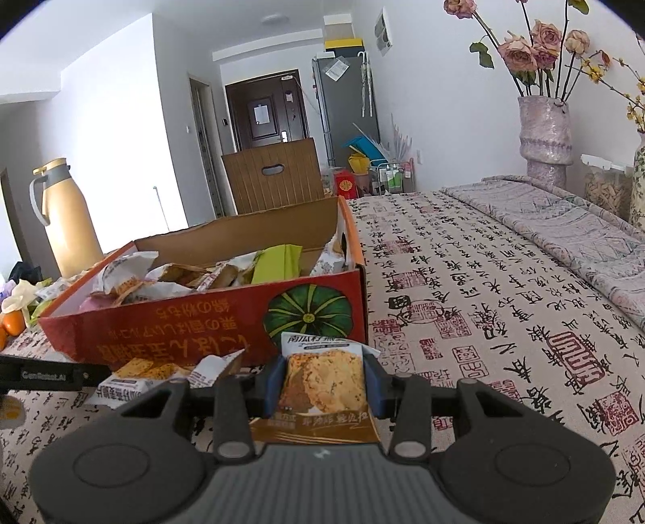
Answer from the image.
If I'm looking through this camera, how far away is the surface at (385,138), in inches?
Looks like 97.0 inches.
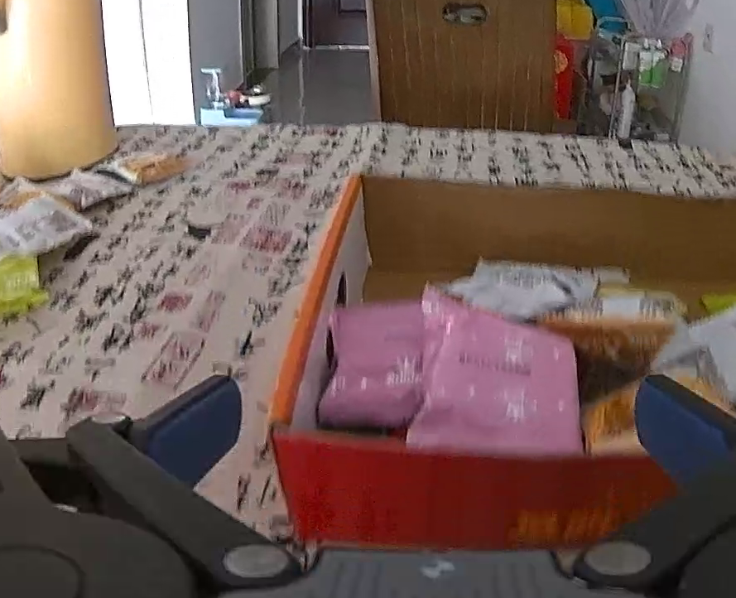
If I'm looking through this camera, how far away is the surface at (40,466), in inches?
Looks like 3.4 inches.
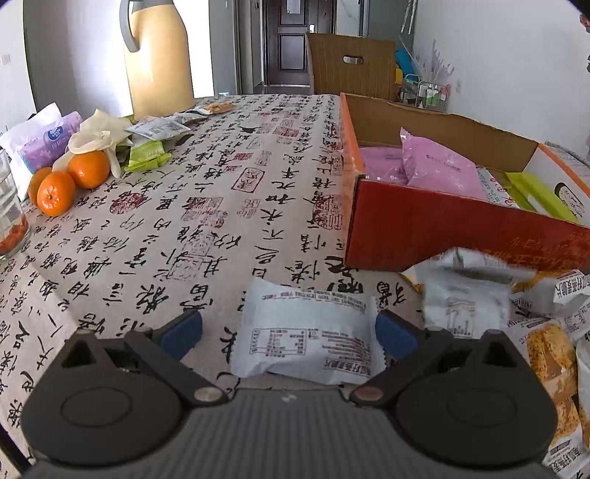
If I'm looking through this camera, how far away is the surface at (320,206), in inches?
Looks like 9.4 inches.
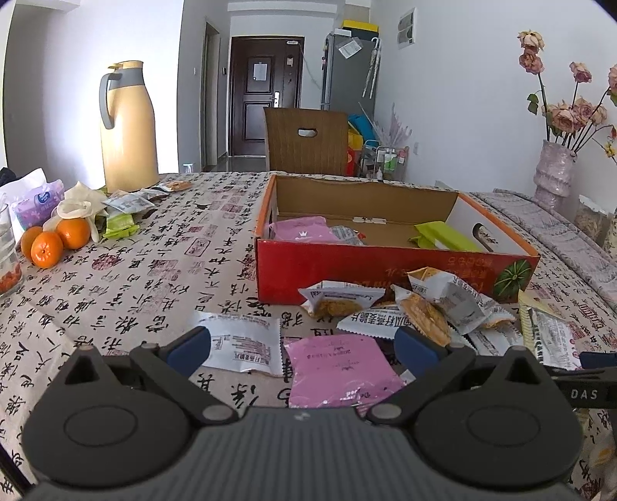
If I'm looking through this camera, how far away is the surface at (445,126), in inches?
Looks like 56.6 inches.
